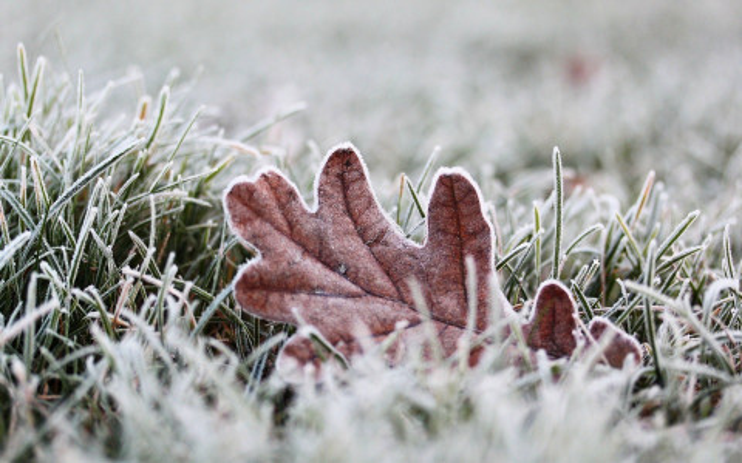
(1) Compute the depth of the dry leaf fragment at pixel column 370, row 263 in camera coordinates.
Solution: 24.8 cm
